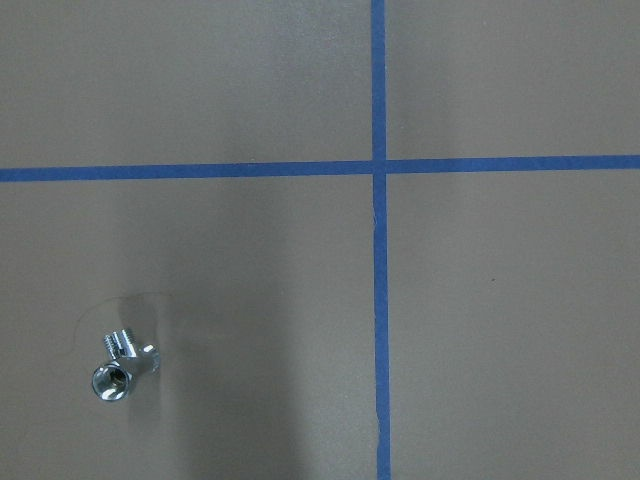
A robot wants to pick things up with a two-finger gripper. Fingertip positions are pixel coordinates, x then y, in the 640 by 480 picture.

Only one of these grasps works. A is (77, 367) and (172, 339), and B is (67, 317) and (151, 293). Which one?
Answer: A

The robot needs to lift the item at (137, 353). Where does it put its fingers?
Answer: [[87, 372], [171, 357]]

